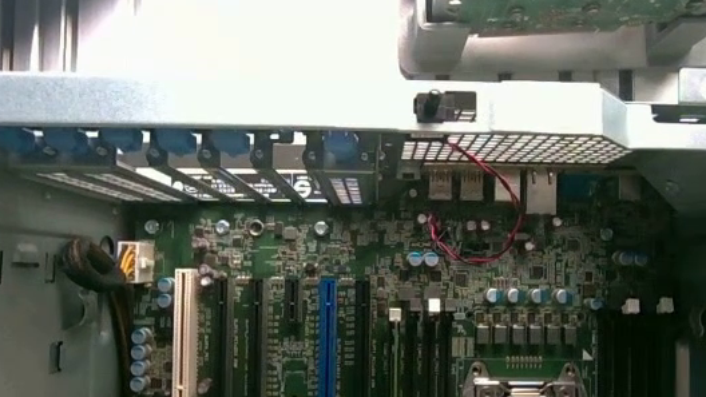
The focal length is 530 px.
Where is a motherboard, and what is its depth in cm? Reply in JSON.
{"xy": [316, 354], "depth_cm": 31.5}
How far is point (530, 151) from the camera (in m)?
0.26
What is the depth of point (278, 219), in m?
0.32
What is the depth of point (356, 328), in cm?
30.6
